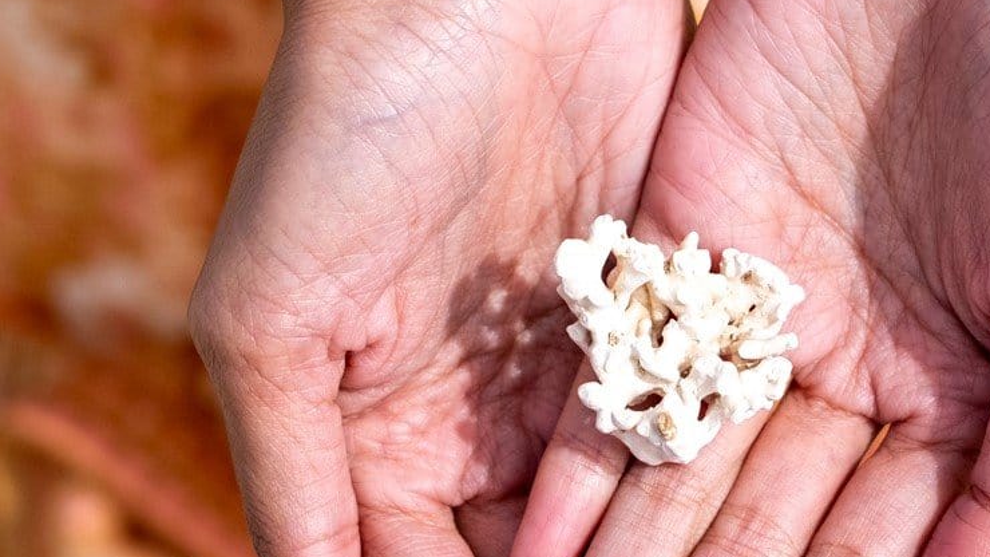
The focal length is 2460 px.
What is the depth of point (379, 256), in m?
0.367
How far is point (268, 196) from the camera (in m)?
0.363
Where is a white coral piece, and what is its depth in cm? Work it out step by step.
Position in the image: (674, 338)
Edge pixels: (557, 249), (768, 407)
Apparent size = √((768 - 557)² + (407 - 249)²) = 264 px
True size ≈ 3.9 cm
Distance = focal length × true size / apparent size = 2460 × 3.9 / 264 = 36.3 cm
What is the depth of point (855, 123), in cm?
38.3
